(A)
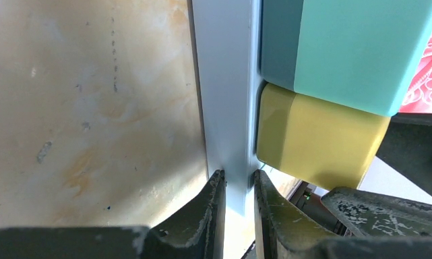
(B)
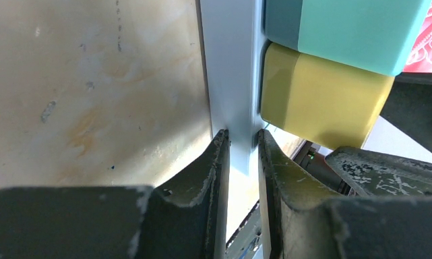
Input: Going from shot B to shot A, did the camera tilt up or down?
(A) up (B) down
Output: A
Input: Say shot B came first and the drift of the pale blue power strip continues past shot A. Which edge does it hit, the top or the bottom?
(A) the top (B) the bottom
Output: B
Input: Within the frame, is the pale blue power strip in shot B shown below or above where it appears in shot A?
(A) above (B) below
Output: A
